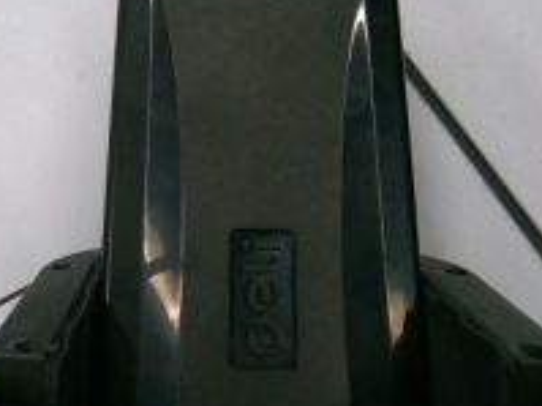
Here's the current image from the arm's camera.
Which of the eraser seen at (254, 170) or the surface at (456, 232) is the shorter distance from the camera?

the eraser seen at (254, 170)

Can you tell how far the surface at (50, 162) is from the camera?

0.121 m

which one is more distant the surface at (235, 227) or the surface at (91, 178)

the surface at (91, 178)

